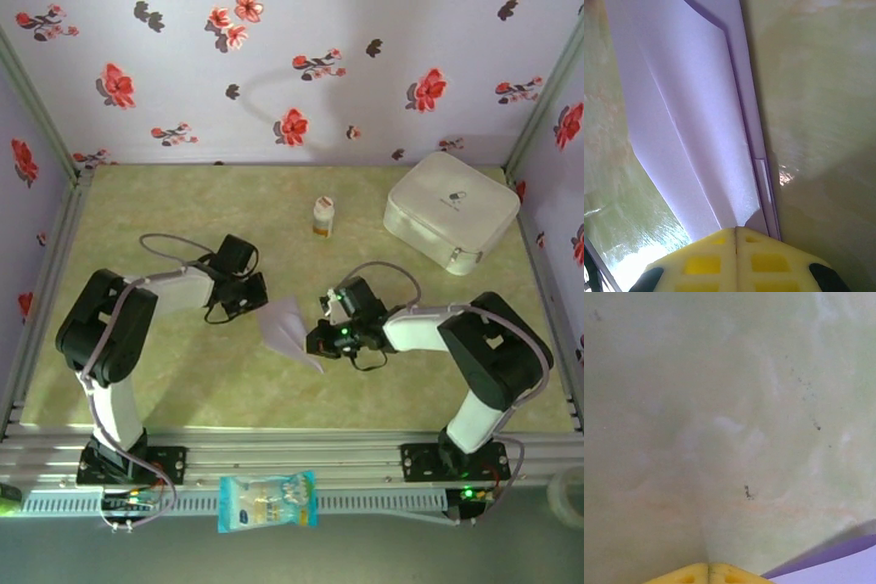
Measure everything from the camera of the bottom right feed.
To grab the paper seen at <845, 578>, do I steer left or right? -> right
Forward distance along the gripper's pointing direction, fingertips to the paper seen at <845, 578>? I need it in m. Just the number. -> 0.017
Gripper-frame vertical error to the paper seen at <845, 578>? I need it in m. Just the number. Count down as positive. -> 0.027
